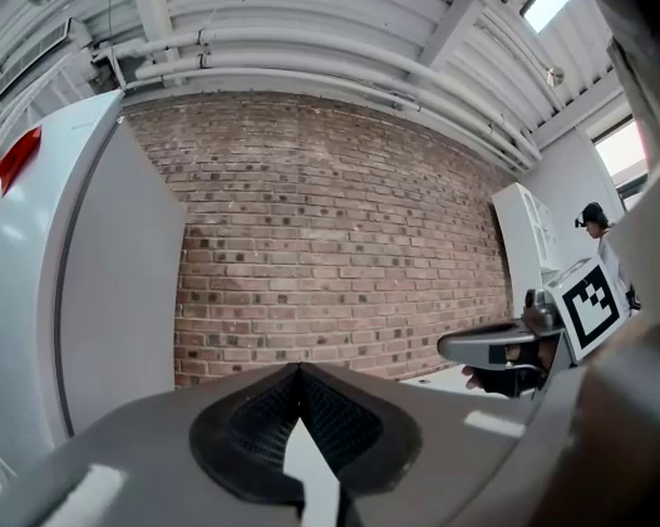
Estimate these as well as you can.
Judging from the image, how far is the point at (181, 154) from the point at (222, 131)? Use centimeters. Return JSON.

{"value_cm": 28.2}

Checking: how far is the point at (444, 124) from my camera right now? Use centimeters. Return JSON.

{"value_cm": 142.9}

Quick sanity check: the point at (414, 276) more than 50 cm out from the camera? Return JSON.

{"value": true}

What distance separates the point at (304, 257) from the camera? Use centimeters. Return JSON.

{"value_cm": 84.0}

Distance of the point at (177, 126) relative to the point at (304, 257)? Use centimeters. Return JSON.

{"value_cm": 117.6}

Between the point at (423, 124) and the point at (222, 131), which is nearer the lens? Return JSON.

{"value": "point at (222, 131)"}

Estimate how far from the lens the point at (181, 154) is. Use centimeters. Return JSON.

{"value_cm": 77.5}

